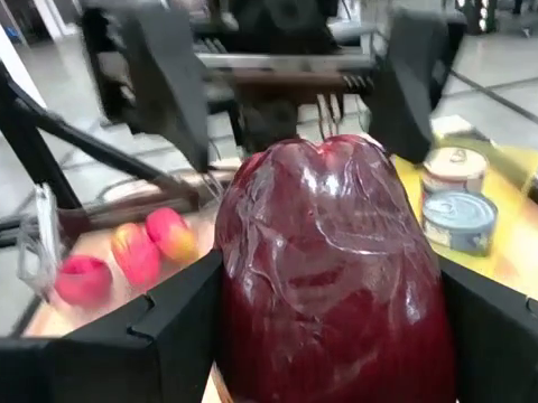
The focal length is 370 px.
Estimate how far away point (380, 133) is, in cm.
17.3
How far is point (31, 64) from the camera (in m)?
5.146
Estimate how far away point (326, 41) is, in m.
0.184
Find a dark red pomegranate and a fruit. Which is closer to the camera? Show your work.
Dark red pomegranate: pixel (336, 336), depth: about 7.4 cm
Fruit: pixel (82, 284), depth: about 43.5 cm
Comparison: 7.4 < 43.5
Answer: dark red pomegranate
